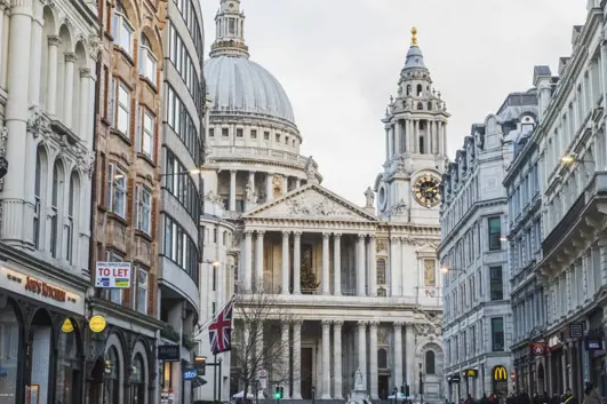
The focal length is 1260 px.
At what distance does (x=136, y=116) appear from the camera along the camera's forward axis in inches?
1956

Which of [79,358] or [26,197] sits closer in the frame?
[26,197]

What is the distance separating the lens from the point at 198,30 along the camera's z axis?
68.0 m

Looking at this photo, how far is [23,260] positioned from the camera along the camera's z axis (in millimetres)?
34783

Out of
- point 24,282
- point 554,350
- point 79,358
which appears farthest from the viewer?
point 554,350

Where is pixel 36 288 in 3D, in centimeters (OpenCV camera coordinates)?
(-766, 249, 3620)

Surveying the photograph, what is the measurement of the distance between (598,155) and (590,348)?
8.95 meters

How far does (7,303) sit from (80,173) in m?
8.62

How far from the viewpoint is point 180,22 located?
58.9 metres

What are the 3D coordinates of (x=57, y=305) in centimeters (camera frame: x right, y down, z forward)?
(-752, 315, 3868)

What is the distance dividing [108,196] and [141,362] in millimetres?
8785

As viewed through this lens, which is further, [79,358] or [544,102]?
[544,102]

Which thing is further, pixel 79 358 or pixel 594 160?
pixel 594 160

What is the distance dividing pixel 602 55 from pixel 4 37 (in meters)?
25.8

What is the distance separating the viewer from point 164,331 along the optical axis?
2189 inches

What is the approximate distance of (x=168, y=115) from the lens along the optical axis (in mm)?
55941

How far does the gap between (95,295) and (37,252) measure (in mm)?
6502

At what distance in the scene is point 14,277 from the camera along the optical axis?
3420cm

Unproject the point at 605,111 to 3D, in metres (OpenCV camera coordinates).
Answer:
(12.06, -3.61, 49.87)

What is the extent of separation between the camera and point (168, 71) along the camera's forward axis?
55.2 metres

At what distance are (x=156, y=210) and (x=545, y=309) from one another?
25.1 m

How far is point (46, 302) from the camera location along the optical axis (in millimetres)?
37335

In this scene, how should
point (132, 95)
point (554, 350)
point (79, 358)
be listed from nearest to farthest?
point (79, 358) < point (132, 95) < point (554, 350)
